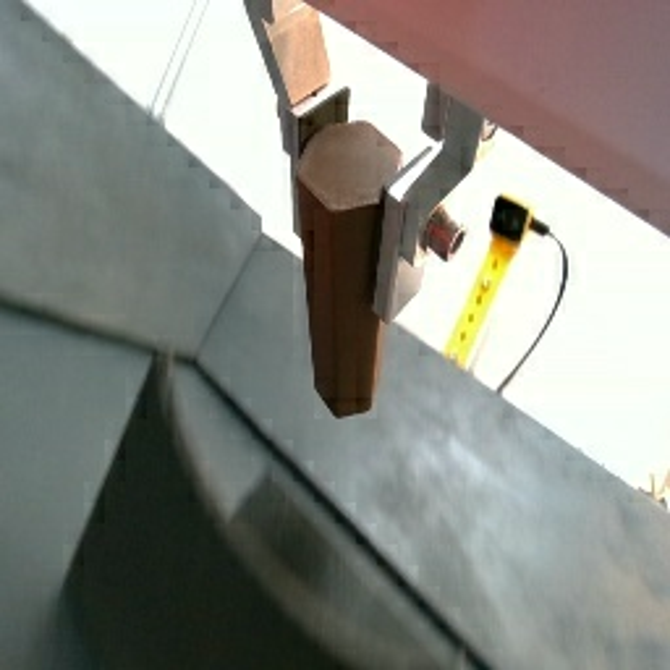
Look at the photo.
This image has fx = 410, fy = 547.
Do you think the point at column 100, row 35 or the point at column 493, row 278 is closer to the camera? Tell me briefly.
the point at column 493, row 278

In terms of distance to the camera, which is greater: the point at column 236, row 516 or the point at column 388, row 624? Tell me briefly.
The point at column 236, row 516, it's more distant.

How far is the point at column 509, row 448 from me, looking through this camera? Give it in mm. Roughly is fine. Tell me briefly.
Close to 385mm.

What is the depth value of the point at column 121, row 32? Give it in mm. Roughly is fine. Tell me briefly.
I'd say 873mm.

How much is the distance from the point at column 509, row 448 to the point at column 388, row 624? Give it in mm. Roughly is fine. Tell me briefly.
I'd say 244mm.

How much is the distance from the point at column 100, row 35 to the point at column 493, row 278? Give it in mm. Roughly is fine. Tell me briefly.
roughly 860mm

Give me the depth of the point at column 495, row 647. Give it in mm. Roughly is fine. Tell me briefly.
The depth is 283mm.

